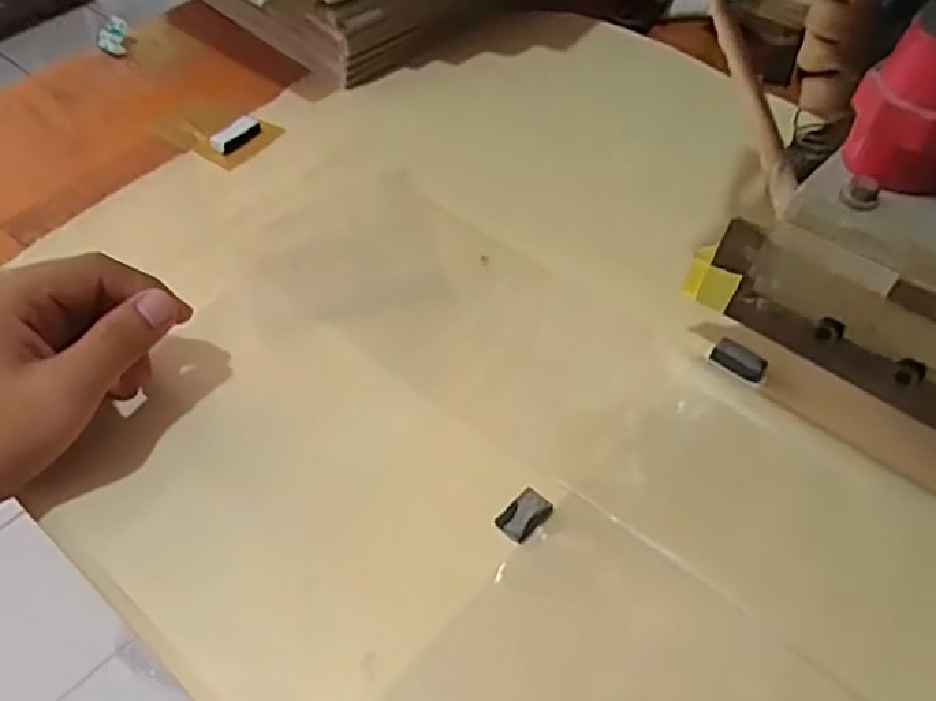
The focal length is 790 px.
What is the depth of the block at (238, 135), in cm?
47.5
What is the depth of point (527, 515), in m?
0.319
